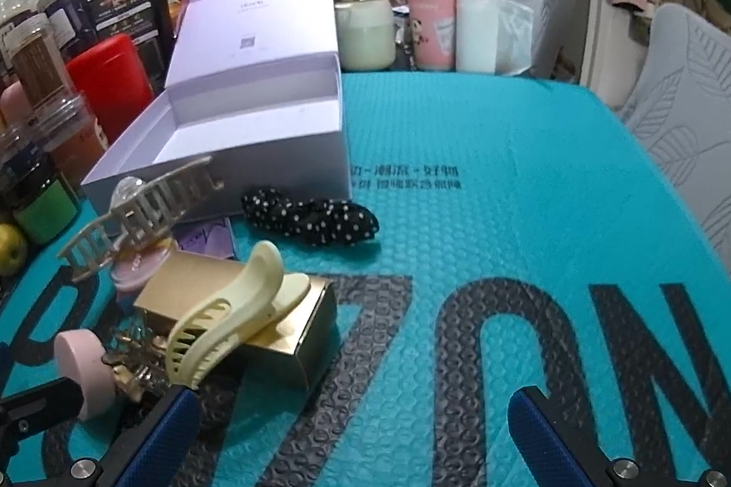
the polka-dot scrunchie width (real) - 27mm.
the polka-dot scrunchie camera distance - 228mm.
